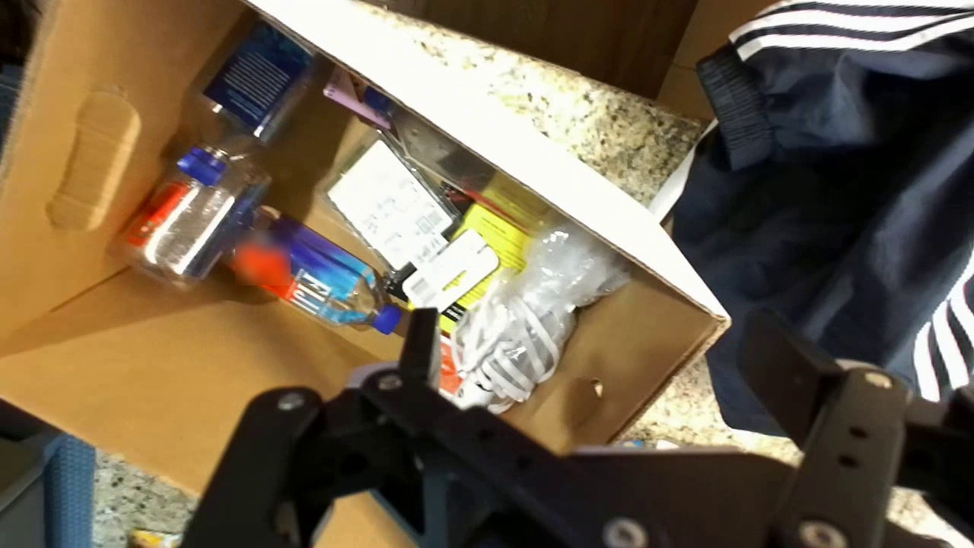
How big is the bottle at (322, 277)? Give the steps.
Physical span ~ 16.8 cm
Endpoints: (242, 237), (400, 316)
Span in the image = sqrt((400 - 242)**2 + (316 - 237)**2) = 177 px
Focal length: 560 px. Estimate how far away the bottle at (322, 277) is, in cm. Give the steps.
Depth = focal length * physical span / span in the image = 560 * 16.8 / 177 = 53.2 cm
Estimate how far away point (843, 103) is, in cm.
39.0
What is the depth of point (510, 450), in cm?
8.7
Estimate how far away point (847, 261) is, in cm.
39.1
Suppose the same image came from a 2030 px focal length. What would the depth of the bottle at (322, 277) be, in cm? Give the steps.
Depth = focal length * physical span / span in the image = 2030 * 16.8 / 177 = 192.7 cm
